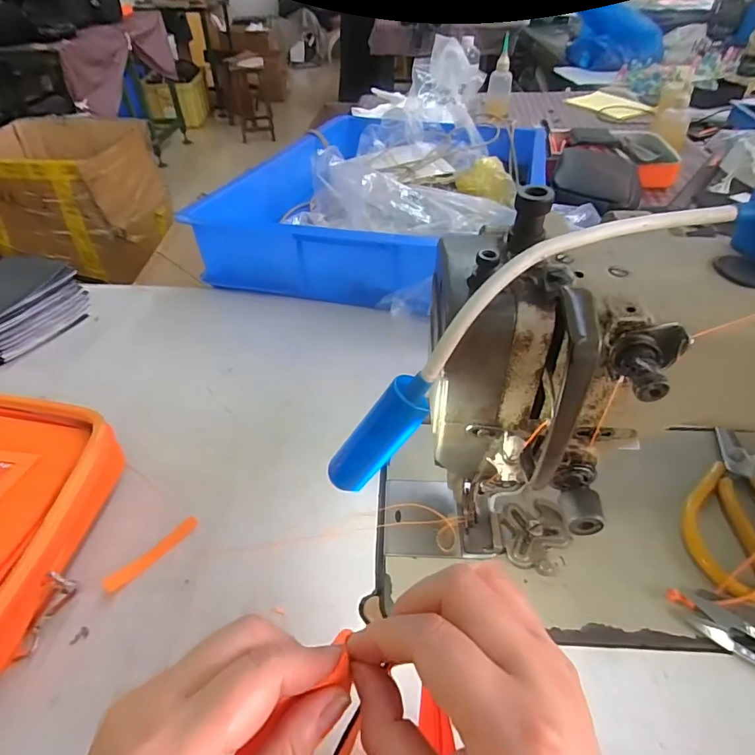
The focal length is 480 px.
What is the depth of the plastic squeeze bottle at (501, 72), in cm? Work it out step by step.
Edge pixels: (505, 33), (495, 120)
Actual span ≈ 24.1 cm
Span in pixels = √((505 - 495)² + (120 - 33)²) = 88 px
Distance = focal length × actual span / span in pixels = 480 × 24.1 / 88 = 131.5 cm
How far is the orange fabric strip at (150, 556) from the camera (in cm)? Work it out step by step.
Edge pixels: (103, 591), (198, 521)
Actual span ≈ 8.5 cm
Span in pixels = √((198 - 103)² + (591 - 521)²) = 118 px
Distance = focal length × actual span / span in pixels = 480 × 8.5 / 118 = 34.6 cm
